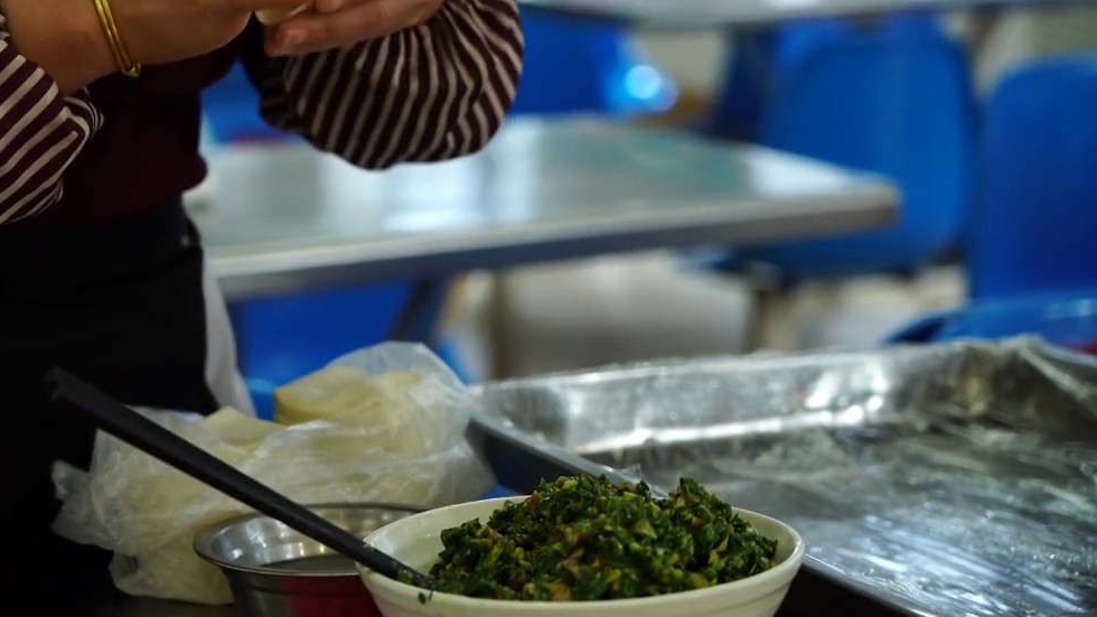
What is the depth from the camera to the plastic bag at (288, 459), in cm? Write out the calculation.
Opposite edges: (53, 525), (474, 409)
Real size across the view ≈ 22.5 cm
Size in the image = √((474 - 53)² + (525 - 409)²) = 437 px
Focal length ≈ 3560 px
Distance from the camera = focal length · real size / size in the image = 3560 · 22.5 / 437 = 183.3 cm
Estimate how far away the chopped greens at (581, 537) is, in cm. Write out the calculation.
Opposite edges: (441, 543), (775, 543)
Real size across the view ≈ 15.1 cm
Size in the image = 775 - 441 = 334 px
Distance from the camera = focal length · real size / size in the image = 3560 · 15.1 / 334 = 160.9 cm
